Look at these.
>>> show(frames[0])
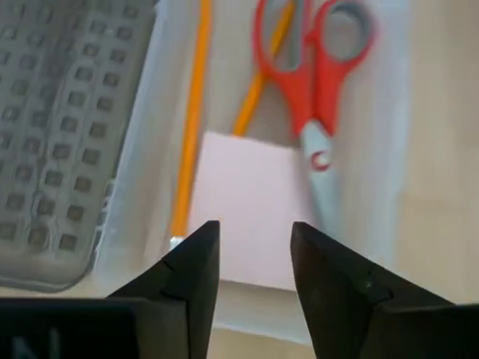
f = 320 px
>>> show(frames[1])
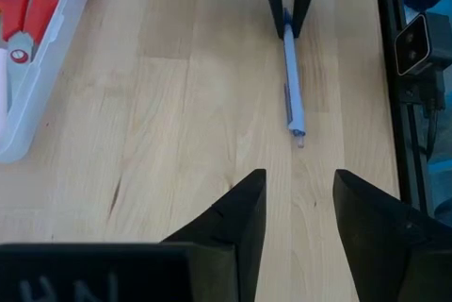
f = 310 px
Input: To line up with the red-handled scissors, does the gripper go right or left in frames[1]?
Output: left
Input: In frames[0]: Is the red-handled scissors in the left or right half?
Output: right
